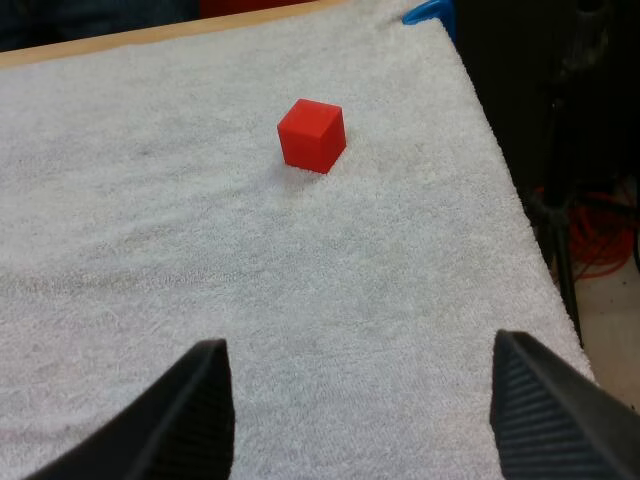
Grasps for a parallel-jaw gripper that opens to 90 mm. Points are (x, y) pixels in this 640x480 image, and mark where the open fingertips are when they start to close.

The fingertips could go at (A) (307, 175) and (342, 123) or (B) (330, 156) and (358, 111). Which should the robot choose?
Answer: A

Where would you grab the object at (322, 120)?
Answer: [[260, 146], [351, 170]]

